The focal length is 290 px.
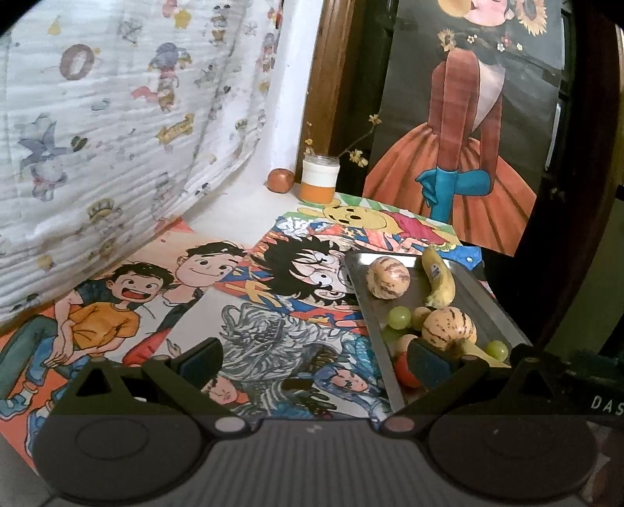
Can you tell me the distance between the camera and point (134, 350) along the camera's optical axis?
20.4 cm

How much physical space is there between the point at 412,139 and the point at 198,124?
27.34 inches

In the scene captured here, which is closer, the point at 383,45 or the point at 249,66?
the point at 249,66

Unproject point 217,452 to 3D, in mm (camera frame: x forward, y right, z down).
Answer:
(47, -20, 37)

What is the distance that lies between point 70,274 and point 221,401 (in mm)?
197

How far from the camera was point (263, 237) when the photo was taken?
0.448 meters

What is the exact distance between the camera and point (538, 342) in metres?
0.755

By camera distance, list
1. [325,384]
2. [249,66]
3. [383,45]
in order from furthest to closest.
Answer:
[383,45], [249,66], [325,384]

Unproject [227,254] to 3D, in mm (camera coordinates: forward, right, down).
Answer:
(384, -119, -20)

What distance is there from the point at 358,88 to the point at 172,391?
94.8 centimetres

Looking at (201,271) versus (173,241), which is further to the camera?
(173,241)

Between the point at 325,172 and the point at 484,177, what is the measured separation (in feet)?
1.862

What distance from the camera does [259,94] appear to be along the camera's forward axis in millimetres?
485

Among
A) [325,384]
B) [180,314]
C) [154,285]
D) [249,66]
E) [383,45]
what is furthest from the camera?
[383,45]

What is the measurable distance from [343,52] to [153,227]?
0.604m

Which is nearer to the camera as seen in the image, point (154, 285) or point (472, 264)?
point (154, 285)

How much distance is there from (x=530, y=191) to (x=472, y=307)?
0.739 m

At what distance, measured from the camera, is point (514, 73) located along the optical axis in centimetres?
60.3

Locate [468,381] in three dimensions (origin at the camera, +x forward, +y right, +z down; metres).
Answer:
(0.072, 0.045, 0.033)

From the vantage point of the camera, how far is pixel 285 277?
358 millimetres

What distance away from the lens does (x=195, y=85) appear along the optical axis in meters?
0.298

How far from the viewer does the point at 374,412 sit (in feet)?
0.647

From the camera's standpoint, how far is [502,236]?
2.820ft
